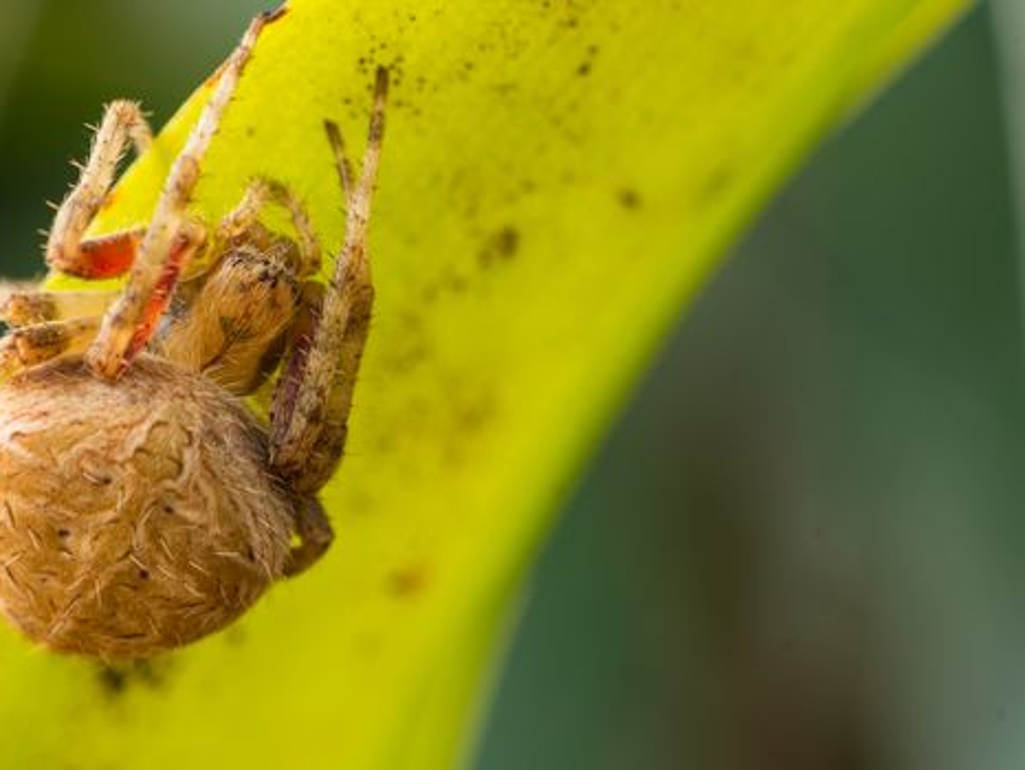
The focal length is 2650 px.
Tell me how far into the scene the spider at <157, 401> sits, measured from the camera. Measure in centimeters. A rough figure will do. That's 8 centimeters.
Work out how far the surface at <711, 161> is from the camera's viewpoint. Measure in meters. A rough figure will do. Close to 0.07 meters.
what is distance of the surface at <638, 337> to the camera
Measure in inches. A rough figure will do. The depth is 3 inches.
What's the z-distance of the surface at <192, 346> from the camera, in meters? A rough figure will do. I'd say 0.08 meters.
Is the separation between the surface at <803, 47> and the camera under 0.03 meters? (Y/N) N.
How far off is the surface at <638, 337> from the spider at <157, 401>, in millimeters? Best guess: 14 millimeters.
